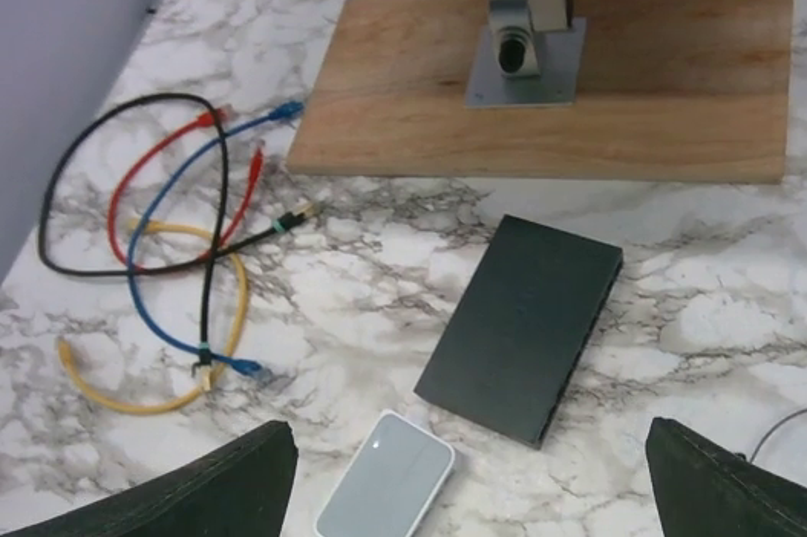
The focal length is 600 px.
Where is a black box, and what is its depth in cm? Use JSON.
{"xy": [501, 364], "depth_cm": 43.2}
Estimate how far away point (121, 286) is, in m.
0.588
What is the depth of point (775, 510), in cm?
8.8
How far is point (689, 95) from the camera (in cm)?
48.5
